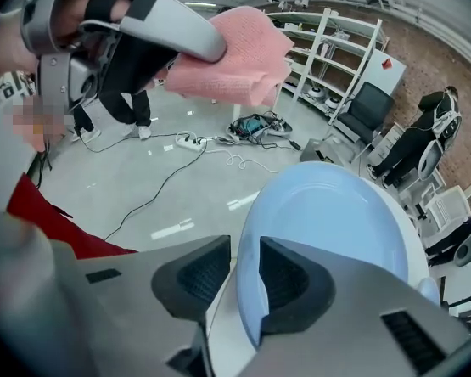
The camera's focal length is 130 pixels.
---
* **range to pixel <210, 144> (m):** 1.155
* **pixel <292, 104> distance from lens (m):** 1.882
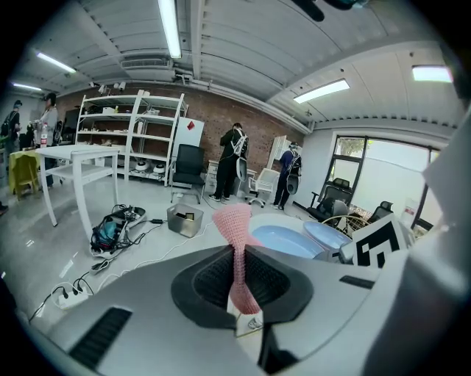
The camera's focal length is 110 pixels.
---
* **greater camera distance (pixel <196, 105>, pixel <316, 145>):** pixel <316, 145>
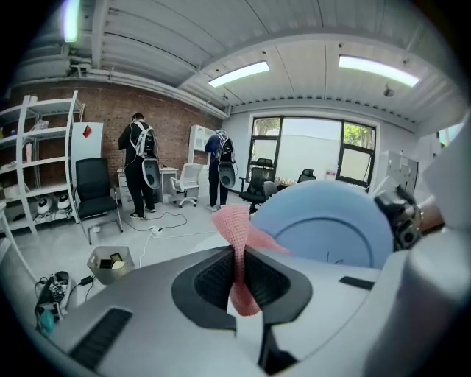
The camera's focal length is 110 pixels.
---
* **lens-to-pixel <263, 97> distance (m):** 2.425
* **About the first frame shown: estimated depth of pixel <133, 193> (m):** 0.852
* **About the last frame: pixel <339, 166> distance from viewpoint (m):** 2.141
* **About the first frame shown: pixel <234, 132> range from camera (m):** 1.163
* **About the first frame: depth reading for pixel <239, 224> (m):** 0.833
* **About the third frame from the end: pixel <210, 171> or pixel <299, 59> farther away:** pixel <299, 59>
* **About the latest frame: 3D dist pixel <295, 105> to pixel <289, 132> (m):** 0.725
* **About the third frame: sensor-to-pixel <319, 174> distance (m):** 2.466
